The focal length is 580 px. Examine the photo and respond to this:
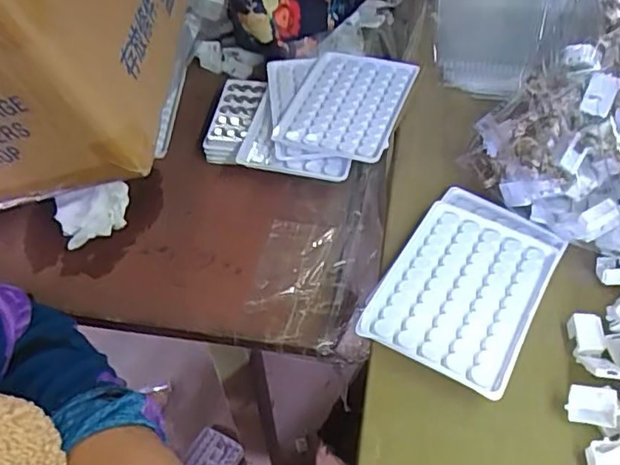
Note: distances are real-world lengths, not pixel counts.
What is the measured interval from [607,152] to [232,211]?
0.953ft

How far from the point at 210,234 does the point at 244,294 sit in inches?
2.73

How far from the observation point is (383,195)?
472 millimetres

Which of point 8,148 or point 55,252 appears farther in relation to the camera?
point 55,252

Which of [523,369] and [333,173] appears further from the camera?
[333,173]

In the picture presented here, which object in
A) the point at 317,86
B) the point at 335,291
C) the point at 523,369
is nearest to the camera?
the point at 523,369

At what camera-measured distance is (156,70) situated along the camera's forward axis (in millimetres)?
447

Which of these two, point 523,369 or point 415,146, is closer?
point 523,369

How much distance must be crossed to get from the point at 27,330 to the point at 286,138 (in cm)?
23.6

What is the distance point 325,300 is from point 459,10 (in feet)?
1.192

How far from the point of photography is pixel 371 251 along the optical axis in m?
0.445

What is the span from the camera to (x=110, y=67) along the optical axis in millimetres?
392

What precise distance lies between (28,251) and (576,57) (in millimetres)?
426

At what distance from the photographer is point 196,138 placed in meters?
0.534

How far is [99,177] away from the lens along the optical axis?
16.60 inches

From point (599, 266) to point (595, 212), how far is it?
5.0 cm

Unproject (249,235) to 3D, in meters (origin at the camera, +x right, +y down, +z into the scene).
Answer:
(-0.048, 0.002, 0.474)

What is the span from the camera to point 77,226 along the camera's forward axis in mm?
465

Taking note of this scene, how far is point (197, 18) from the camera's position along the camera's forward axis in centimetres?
55.5

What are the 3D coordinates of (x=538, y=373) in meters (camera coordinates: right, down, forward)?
(0.138, 0.085, 0.338)

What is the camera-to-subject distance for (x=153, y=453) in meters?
0.284

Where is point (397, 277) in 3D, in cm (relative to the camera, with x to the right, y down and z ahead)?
(5.7, 2.9, 37.3)

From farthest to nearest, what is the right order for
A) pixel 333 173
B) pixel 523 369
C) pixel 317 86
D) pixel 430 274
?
pixel 317 86
pixel 333 173
pixel 430 274
pixel 523 369
